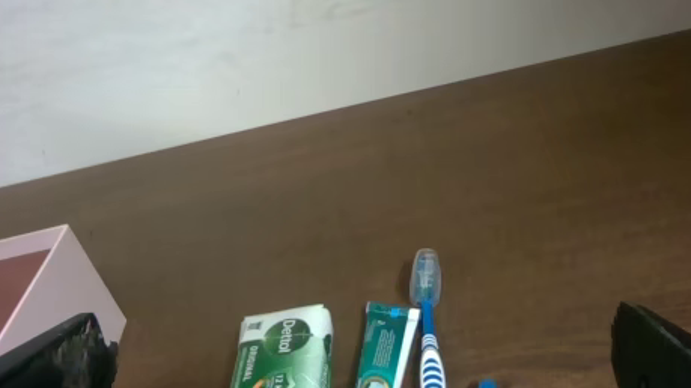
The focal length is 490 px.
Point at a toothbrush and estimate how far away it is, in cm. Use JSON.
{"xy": [425, 280], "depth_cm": 31.0}
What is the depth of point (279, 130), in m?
0.610
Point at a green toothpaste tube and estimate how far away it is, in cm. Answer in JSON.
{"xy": [389, 333], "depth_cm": 29.0}
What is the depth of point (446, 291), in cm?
32.6
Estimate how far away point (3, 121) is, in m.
0.599
